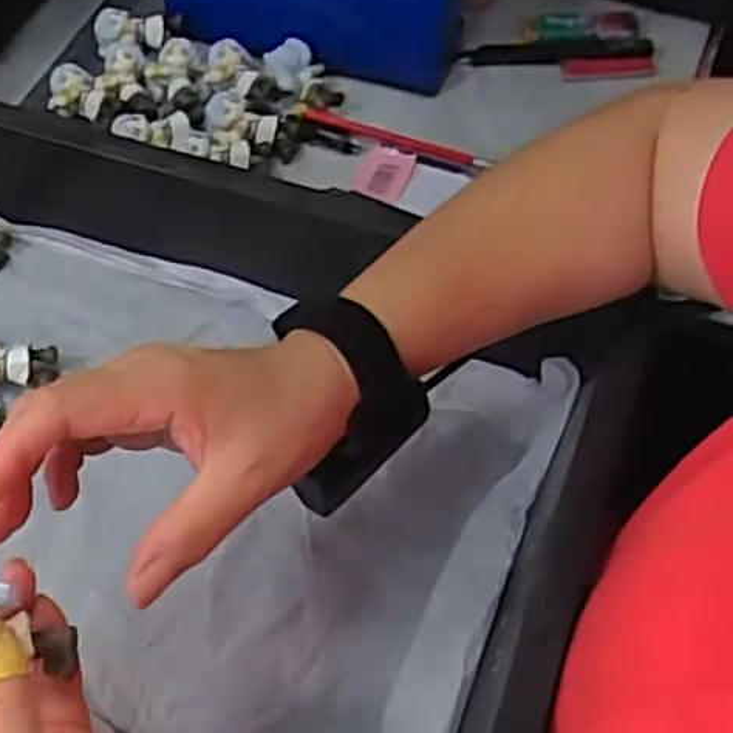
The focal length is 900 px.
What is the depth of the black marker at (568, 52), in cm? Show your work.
Edge pixels: (457, 58), (653, 42)
True span across the line of sight ≈ 12.6 cm
Apparent span = √((653 − 457)² + (58 − 42)²) = 197 px
Distance = focal length × true span / apparent span = 900 × 12.6 / 197 = 57.6 cm
